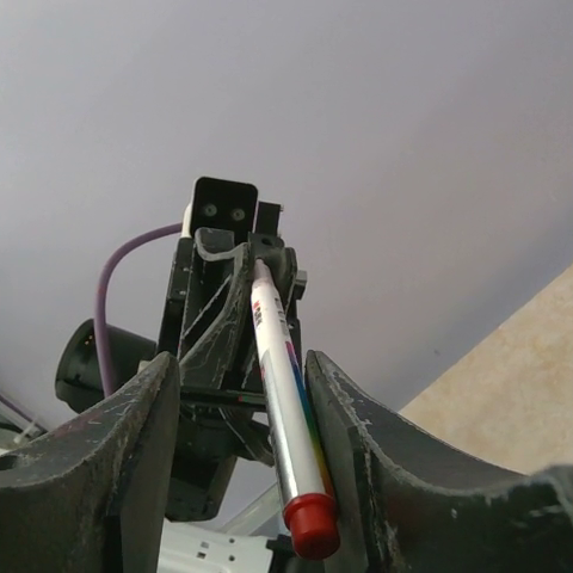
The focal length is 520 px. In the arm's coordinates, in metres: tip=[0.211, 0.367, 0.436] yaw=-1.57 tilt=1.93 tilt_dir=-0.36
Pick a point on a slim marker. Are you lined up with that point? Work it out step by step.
Slim marker: pixel (284, 406)
Spot straight below the gripper: (252, 369)
Offset right in the picture ≈ 0.008 m
Offset up in the picture ≈ -0.023 m
Picture right, in the arm's axes = (cos(yaw), sin(yaw)) = (cos(-1.57), sin(-1.57)) = (0.001, -1.000)
Picture up, in the arm's axes = (-sin(yaw), cos(yaw)) = (1.000, 0.001)
Move = offset right × picture right + offset up × picture up = 0.008 × (0.001, -1.000) + (-0.023) × (1.000, 0.001) = (-0.023, -0.008) m
Target = tip + move = (0.211, 0.367) + (-0.023, -0.008) = (0.188, 0.359) m
Distance to move = √((-0.023)² + (-0.008)²) = 0.024 m
Lined up (within 0.02 m)? 0.024 ≥ 0.02, so no
